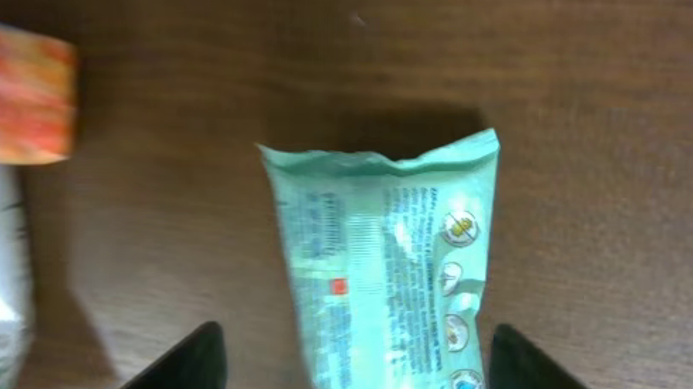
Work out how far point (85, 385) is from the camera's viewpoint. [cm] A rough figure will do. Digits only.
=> 24
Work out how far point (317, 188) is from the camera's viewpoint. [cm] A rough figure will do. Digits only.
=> 14
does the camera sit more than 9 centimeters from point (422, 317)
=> Yes
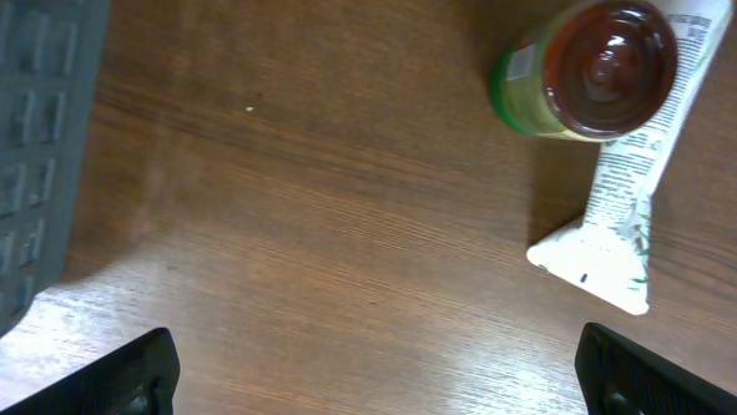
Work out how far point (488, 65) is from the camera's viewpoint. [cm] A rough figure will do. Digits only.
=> 26
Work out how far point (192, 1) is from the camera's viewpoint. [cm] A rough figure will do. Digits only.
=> 26
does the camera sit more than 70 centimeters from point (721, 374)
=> No
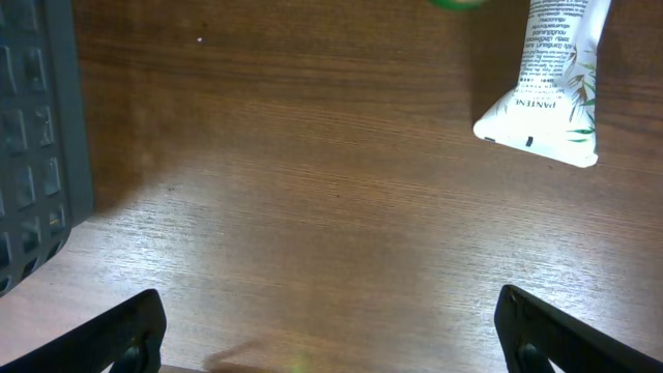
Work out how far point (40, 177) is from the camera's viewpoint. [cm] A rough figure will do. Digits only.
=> 23
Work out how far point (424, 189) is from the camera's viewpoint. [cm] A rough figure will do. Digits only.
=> 27
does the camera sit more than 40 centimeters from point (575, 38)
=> No
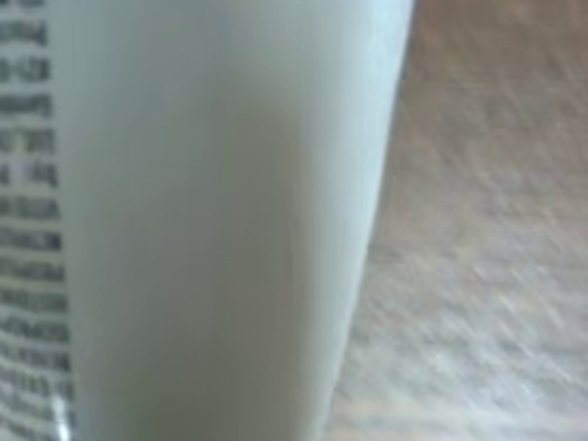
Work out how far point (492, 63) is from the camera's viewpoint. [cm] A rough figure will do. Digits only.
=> 10
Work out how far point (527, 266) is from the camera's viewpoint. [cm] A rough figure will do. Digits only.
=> 12
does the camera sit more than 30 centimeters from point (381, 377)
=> No
